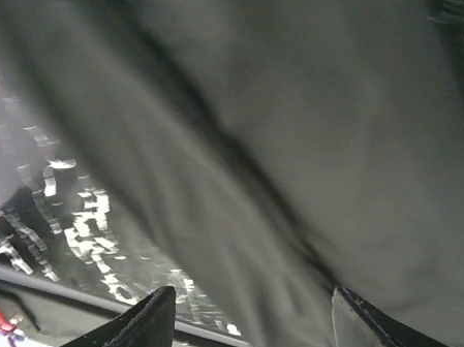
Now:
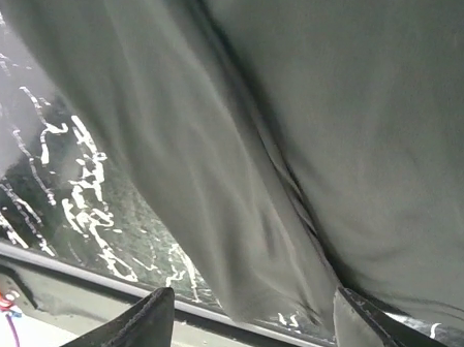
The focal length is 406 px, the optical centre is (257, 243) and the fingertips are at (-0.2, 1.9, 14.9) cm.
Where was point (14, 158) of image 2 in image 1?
[18, 191]
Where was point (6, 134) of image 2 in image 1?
[11, 170]
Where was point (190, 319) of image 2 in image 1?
[191, 340]
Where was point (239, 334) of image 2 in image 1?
out of view
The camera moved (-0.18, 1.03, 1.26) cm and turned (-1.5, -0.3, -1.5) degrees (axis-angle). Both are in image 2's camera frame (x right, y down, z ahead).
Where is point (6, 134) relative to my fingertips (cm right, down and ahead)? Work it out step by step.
In image 1: (11, 170)
Lens distortion: small
With the camera's turn undone = (11, 170) rotated by (1.5, 0.3, 1.5) degrees = (15, 153)
Shift in y = 153 - 134 = 19 px
Pixels from centre = 153 - 243 = -90 px
Depth = (focal length * move down - pixels from centre * move ahead) / shift = (406 * 1.03 - (-90) * 1.26) / 19 = (418.18 - (-113.4)) / 19 = 531.58 / 19 = 28.0 cm
Right of the camera ≈ -17.6 cm
Down from the camera ≈ -7.5 cm
Offset = (right, down, depth) - fingertips = (-17.6, -7.5, 28.0) - (-0.2, 1.9, 14.9) = (-17.4, -9.4, 13.1) cm
If I closed now, would that point be between the fingertips? no
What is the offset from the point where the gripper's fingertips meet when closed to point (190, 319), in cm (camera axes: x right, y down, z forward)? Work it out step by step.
In image 1: (191, 340)
Lens distortion: small
With the camera's turn undone = (191, 340) rotated by (1.5, 0.3, 1.5) degrees = (191, 327)
Shift in y = 327 - 319 = 8 px, too small to triangulate
Estimated depth ≈ 37.1 cm
Right of the camera = (x - centre x) * depth / focal length = (190 - 257) * 37.1 / 406 = -6.1 cm
Down from the camera = (y - centre y) * depth / focal length = (319 - 243) * 37.1 / 406 = 6.9 cm
Offset = (right, down, depth) - fingertips = (-6.1, 6.9, 37.1) - (-0.2, 1.9, 14.9) = (-5.9, 5.0, 22.2) cm
If I closed now, would that point be between the fingertips? no
